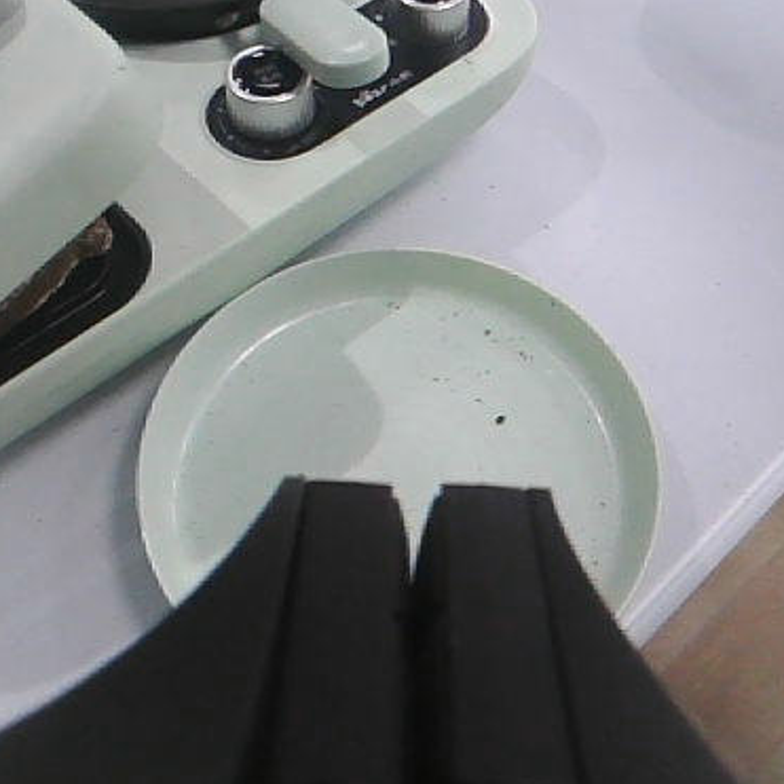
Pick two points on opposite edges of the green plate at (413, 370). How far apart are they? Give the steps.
Physical size ≈ 18.2 cm
Edges: (146, 423), (651, 435)
Apparent size = √((651 − 146)² + (435 − 423)²) = 505 px
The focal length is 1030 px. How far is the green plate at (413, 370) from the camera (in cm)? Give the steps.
Distance from the camera = focal length × physical size ÷ apparent size = 1030 × 18.2 ÷ 505 = 37.1 cm
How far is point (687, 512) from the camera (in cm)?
38.1
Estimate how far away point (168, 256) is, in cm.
36.6
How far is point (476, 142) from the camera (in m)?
0.48
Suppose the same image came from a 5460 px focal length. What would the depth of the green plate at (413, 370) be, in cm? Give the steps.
Distance from the camera = focal length × physical size ÷ apparent size = 5460 × 18.2 ÷ 505 = 196.8 cm
